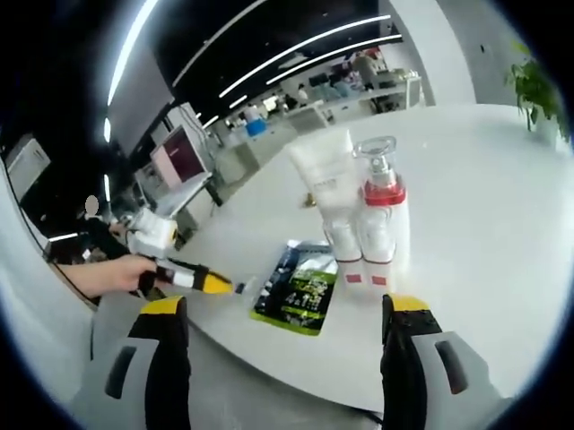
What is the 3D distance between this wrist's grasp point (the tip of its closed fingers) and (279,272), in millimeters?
184

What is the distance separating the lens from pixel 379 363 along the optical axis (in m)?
0.13

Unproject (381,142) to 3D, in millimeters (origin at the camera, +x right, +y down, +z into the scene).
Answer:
(79, -59, 133)

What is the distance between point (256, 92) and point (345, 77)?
2.19 metres

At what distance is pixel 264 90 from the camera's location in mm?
3928

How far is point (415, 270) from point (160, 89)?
0.78 meters

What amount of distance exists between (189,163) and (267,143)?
2.31 metres

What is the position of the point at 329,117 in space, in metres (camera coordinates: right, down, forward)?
(0.591, -1.278, 2.204)

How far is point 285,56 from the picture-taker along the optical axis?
3.27 meters

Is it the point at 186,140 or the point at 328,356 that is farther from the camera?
the point at 186,140

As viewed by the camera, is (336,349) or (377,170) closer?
(377,170)

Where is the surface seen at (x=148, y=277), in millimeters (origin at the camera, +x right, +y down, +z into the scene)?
(-240, 109, 259)

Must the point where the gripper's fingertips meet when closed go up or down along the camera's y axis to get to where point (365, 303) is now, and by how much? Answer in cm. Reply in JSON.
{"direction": "down", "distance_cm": 5.1}

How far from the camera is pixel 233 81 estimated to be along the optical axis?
12.025 feet

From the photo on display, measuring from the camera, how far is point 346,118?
6.958 feet

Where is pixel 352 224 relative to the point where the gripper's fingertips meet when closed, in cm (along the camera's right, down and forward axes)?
(4.5, -4.8, 2.3)

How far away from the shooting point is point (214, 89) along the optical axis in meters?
3.70

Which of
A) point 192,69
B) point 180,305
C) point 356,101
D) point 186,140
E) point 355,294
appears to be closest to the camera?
point 180,305

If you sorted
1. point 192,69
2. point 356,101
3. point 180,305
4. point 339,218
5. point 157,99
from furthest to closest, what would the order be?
point 192,69, point 356,101, point 157,99, point 339,218, point 180,305

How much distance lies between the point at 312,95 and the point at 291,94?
52.7cm

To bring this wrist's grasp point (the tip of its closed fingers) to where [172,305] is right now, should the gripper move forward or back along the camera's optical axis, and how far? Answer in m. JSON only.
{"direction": "back", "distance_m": 0.043}

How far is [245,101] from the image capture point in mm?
4104

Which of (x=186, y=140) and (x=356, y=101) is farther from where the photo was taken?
(x=356, y=101)

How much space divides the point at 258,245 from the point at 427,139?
58.0cm

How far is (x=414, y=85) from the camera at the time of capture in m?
1.10

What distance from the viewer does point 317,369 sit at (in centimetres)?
15.4

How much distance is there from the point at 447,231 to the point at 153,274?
0.47 m
